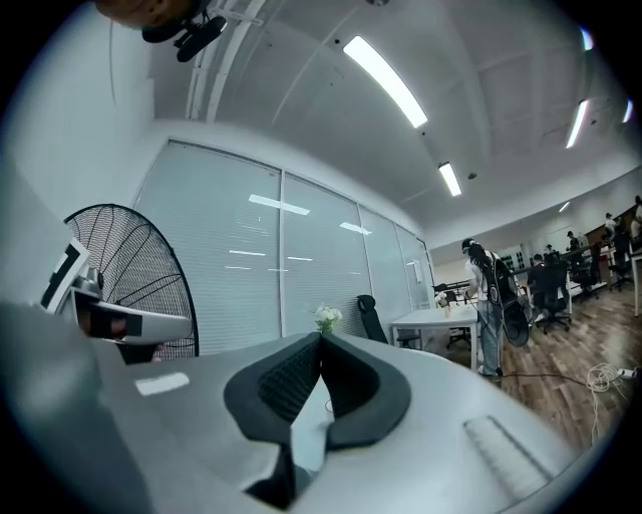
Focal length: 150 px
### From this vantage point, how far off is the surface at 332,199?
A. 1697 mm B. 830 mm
A

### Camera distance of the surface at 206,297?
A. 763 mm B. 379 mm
A

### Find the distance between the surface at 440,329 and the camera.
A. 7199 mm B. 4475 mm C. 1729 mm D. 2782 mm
D

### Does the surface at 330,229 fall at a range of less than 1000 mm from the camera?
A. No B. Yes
A

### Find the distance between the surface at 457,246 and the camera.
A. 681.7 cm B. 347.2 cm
B

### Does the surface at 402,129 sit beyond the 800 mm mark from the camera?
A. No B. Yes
B

